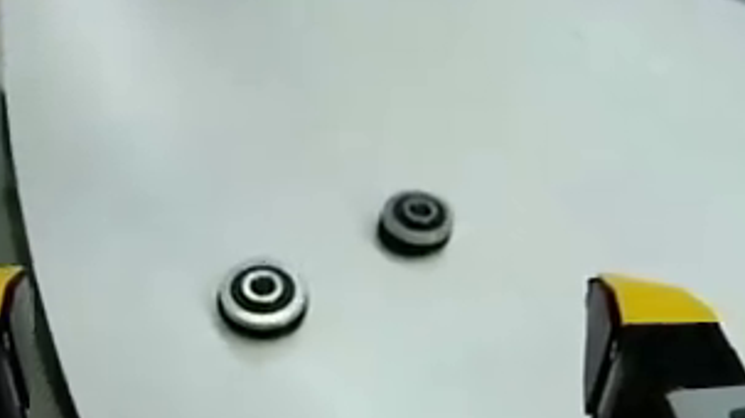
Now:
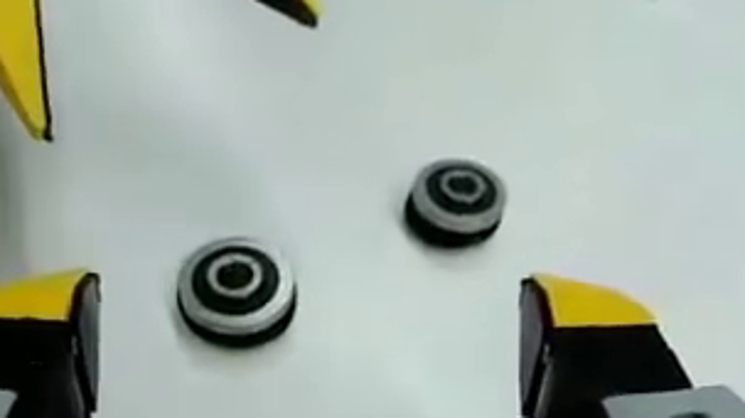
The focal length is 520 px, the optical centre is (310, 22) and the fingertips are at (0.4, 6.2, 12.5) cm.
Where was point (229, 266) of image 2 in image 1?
[258, 279]
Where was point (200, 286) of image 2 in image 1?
[237, 294]
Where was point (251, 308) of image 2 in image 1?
[276, 309]
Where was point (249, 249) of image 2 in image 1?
[271, 267]
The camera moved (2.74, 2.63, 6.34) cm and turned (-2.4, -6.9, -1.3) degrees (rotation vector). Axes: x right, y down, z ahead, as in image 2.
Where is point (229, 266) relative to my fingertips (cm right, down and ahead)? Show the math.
Same point in image 1: (258, 279)
Lens distortion: large, but it has little effect on this depth
Corrected for the turn = (258, 279) rotated by (2.4, 6.9, 1.3) degrees = (316, 251)
Parallax in x = 316 - 229 = 87 px
Pixels from centre = 316 - 310 = 6 px
Depth = (focal length * move right - pixels from centre * move ahead) / parallax = (520 * 2.74 - 6 * 6.34) / 87 = (1424.8 - 38.04) / 87 = 1386.76 / 87 = 15.9 cm
Right of the camera: about -2.7 cm
Down from the camera: about 8.2 cm
Offset = (right, down, depth) - fingertips = (-2.7, 8.2, 15.9) - (0.4, 6.2, 12.5) = (-3.1, 2.0, 3.4) cm
Would closing now pinch that exact spot? no
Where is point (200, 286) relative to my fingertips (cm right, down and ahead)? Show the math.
Same point in image 1: (237, 294)
Lens distortion: large, but it has little effect on this depth
Corrected for the turn = (237, 294) rotated by (2.4, 6.9, 1.3) degrees = (295, 263)
Parallax in x = 295 - 200 = 95 px
Pixels from centre = 295 - 310 = -15 px
Depth = (focal length * move right - pixels from centre * move ahead) / parallax = (520 * 2.74 - (-15) * 6.34) / 95 = (1424.8 - (-95.1)) / 95 = 1519.9 / 95 = 16.0 cm
Right of the camera: about -3.8 cm
Down from the camera: about 9.1 cm
Offset = (right, down, depth) - fingertips = (-3.8, 9.1, 16.0) - (0.4, 6.2, 12.5) = (-4.2, 2.9, 3.5) cm
Would closing now pinch that exact spot? no
